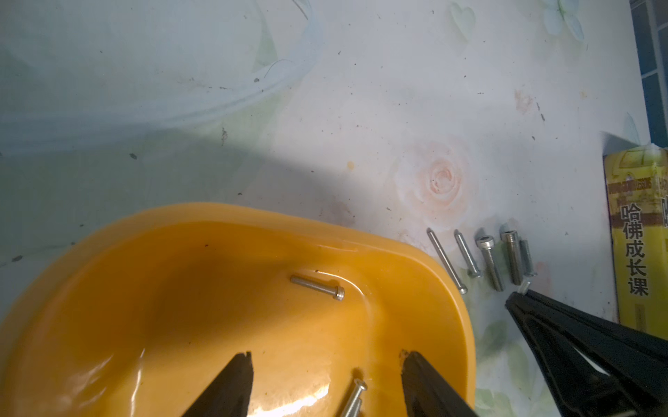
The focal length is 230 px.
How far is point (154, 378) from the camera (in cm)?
11.5
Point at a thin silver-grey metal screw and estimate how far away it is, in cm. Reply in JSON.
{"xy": [335, 291], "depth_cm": 15.3}
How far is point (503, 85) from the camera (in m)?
0.24
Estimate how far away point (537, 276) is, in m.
0.23
